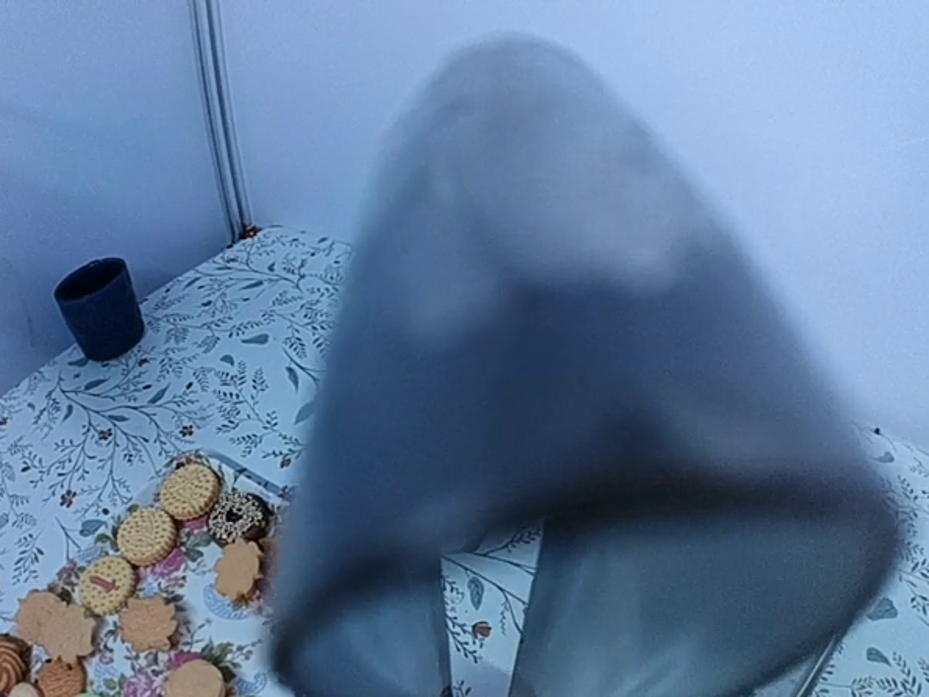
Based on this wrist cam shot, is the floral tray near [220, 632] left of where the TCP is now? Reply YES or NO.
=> YES
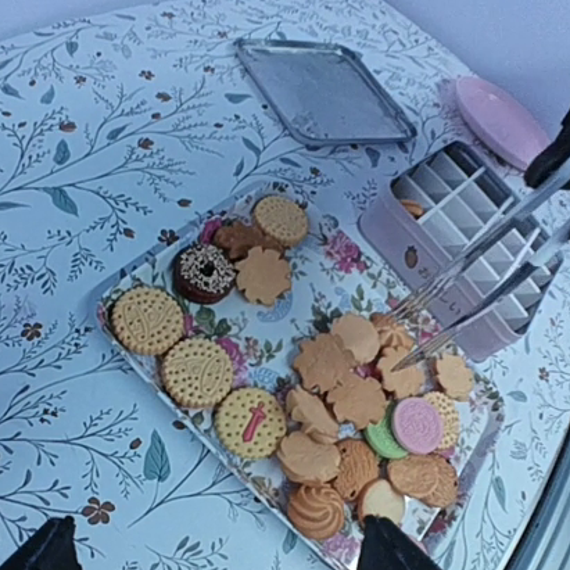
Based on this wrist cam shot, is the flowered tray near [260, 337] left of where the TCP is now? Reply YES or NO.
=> NO
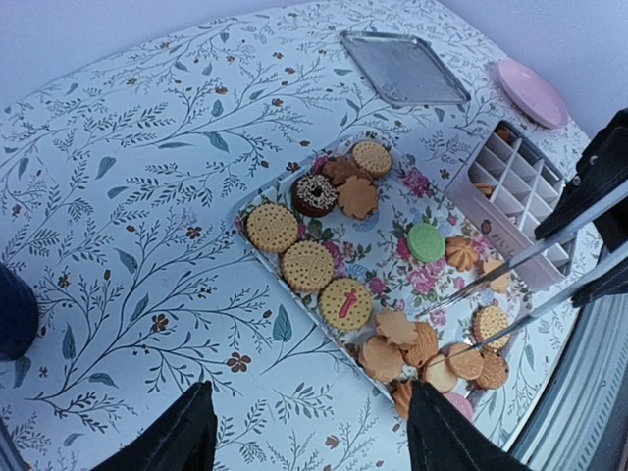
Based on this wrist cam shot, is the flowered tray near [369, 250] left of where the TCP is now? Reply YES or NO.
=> NO
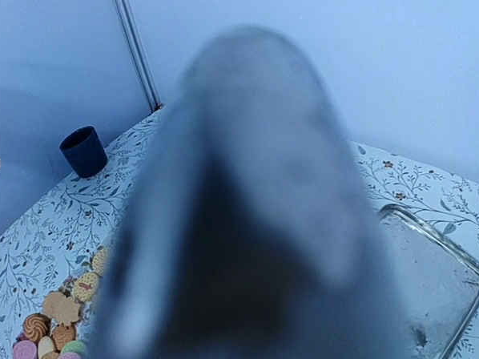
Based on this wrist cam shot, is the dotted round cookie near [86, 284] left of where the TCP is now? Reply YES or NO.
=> YES
